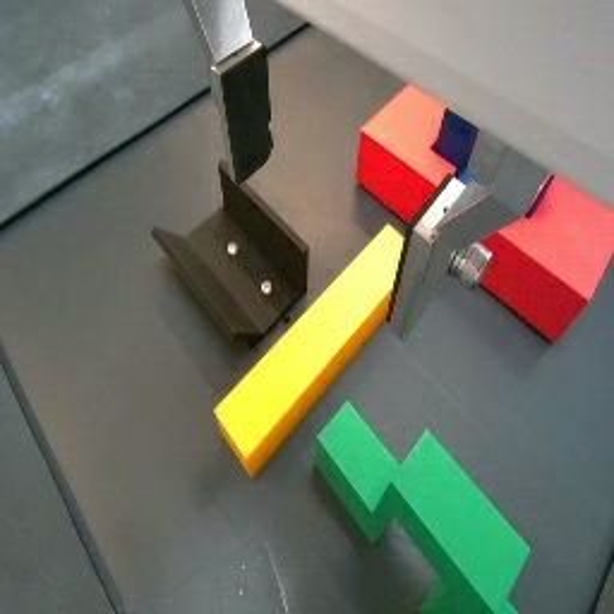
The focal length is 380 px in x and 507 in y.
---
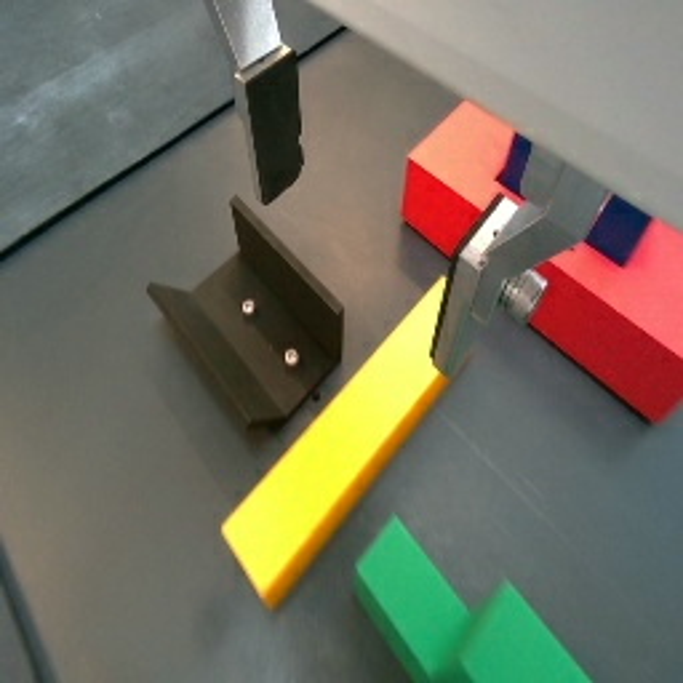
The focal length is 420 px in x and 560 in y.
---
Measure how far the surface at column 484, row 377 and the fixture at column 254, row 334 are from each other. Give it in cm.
17.6 centimeters
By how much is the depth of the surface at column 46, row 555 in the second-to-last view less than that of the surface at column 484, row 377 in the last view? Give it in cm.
6.8 centimeters
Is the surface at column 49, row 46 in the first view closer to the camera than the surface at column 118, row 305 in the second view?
no
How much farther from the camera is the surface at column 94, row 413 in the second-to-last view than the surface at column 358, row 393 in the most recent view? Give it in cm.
4.3 centimeters
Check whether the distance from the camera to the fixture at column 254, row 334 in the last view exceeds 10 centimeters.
yes
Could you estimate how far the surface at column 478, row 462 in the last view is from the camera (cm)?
28.3 centimeters
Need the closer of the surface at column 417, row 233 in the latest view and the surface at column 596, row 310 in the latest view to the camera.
the surface at column 596, row 310 in the latest view
